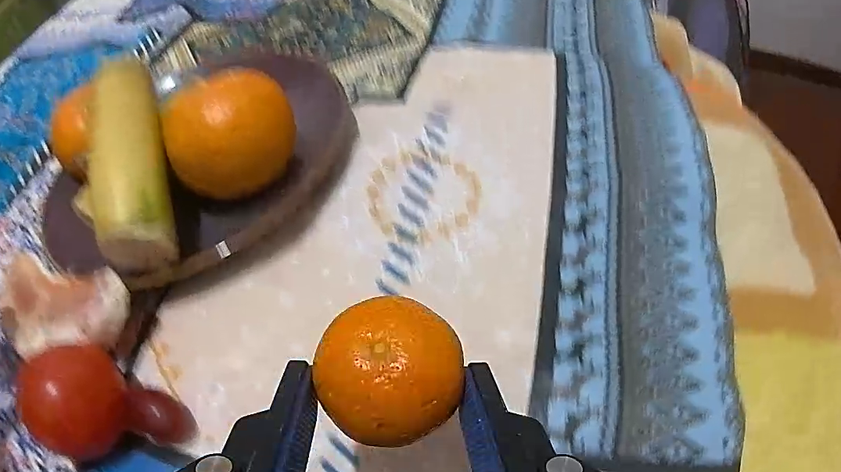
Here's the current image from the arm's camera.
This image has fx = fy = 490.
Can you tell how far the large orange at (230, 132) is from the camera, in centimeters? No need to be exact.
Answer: 20cm
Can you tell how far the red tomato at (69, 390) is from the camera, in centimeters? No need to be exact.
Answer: 14cm
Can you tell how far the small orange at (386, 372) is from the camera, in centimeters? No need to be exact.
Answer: 10cm
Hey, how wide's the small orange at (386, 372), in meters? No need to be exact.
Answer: 0.03m
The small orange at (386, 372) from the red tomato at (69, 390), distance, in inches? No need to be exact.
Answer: 5in
